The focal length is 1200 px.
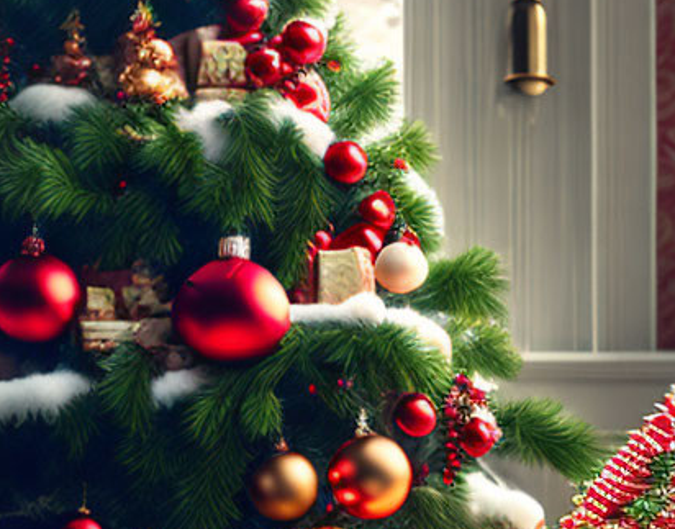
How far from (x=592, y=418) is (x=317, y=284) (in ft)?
3.51

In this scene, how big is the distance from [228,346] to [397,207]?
1.71ft

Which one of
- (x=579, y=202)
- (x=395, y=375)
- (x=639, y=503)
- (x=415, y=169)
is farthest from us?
(x=579, y=202)

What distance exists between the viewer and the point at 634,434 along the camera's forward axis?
1.73 metres

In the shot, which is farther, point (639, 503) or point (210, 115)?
point (210, 115)

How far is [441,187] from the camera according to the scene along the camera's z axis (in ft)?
9.51

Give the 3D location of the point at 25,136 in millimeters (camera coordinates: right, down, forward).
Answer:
(-514, -208, 2048)

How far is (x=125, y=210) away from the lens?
1.98m

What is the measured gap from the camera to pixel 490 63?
2.92m

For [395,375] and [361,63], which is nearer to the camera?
[395,375]

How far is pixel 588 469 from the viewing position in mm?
2212

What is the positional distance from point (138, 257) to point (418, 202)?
1.77 feet

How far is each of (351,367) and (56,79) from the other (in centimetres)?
71

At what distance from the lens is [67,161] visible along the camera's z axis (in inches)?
78.0

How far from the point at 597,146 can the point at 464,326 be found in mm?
840

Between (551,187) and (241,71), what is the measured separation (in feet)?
3.50

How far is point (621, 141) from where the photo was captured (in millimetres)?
2895

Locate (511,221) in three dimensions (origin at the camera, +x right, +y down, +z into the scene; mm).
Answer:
(422, -102, 2892)

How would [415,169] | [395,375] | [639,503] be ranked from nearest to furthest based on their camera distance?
1. [639,503]
2. [395,375]
3. [415,169]

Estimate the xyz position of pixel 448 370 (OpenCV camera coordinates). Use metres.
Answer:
(0.18, 0.18, 1.98)

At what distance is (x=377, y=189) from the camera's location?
220cm

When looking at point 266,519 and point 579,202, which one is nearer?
point 266,519

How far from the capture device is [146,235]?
6.51ft
